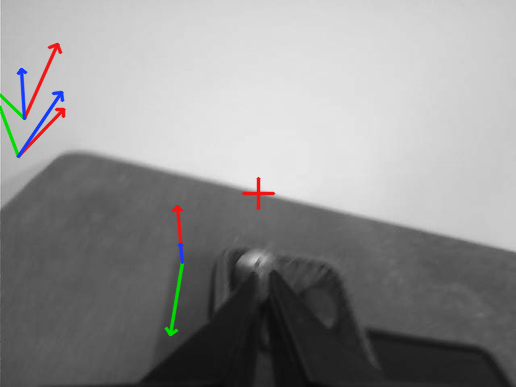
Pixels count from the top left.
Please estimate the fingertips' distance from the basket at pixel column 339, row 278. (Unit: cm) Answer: 44.6 cm
